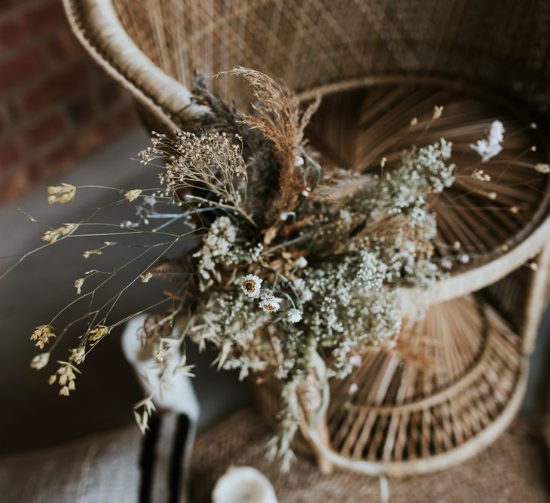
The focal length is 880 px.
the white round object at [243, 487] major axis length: 0.09 m
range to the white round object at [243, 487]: 1.26 m
